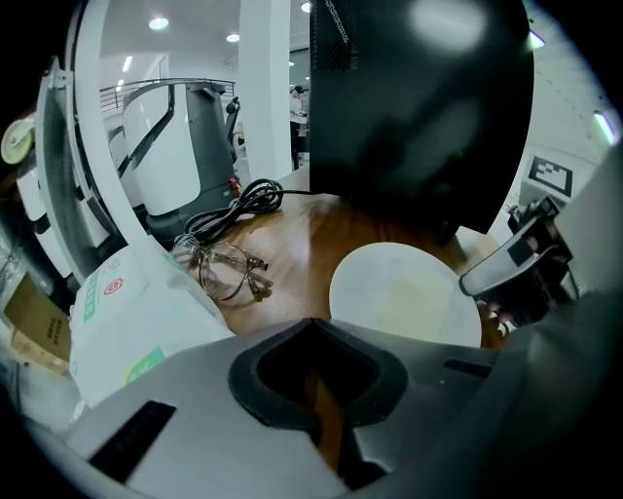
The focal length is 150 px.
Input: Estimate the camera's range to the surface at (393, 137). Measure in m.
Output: about 0.209 metres
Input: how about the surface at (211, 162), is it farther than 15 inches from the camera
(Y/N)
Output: Y
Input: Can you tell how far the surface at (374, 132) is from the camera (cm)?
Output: about 21.3 centimetres
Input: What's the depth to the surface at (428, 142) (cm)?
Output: about 18.9 centimetres
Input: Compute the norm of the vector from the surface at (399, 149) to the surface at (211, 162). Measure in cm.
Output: about 126.9 centimetres
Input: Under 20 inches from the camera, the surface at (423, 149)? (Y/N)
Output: Y
